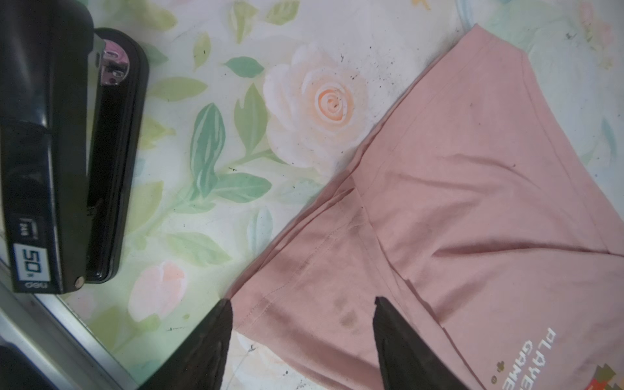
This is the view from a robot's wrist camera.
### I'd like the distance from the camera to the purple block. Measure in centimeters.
not found

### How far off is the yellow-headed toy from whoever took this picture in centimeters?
not in the image

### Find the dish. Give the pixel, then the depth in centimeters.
not in this picture

